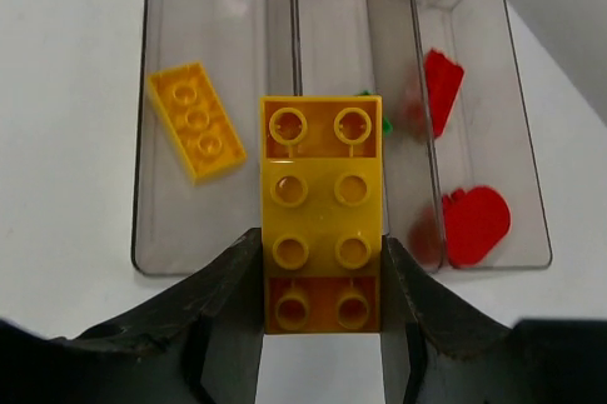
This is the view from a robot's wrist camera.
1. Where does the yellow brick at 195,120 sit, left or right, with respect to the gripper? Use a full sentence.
Horizontally, the yellow brick at 195,120 is offset from the gripper to the left.
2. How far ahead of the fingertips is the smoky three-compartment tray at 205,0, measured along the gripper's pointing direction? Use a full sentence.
The forward distance from the fingertips along the gripper's axis to the smoky three-compartment tray at 205,0 is 0.214 m.
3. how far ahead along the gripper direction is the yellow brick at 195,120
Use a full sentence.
The forward distance from the fingertips along the gripper's axis to the yellow brick at 195,120 is 0.121 m.
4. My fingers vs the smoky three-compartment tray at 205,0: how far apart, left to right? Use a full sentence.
Seen from the wrist camera, the smoky three-compartment tray at 205,0 is offset from the fingertips by 0.085 m left.
